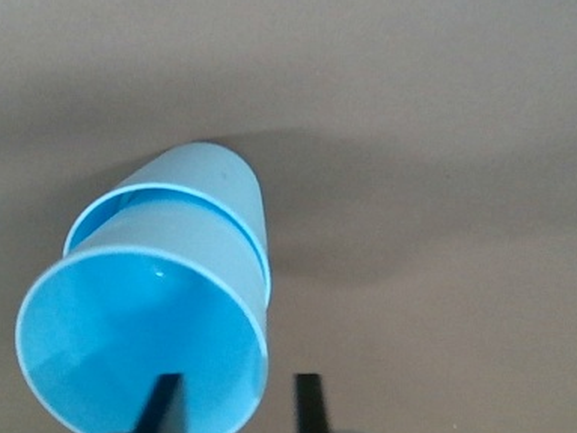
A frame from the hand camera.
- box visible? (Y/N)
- N
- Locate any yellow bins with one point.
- I can't spot any yellow bins.
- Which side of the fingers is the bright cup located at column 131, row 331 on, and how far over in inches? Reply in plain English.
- Looks like 1.8 inches to the left.
